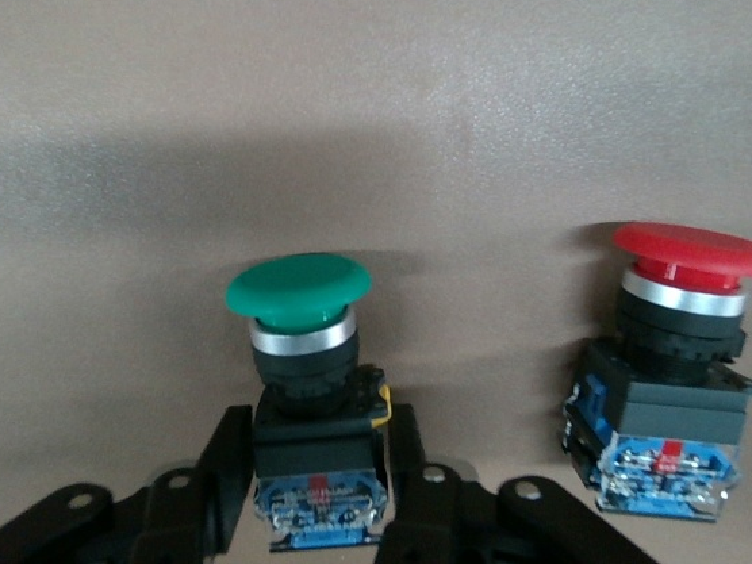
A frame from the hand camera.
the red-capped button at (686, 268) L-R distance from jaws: 3.8 inches right
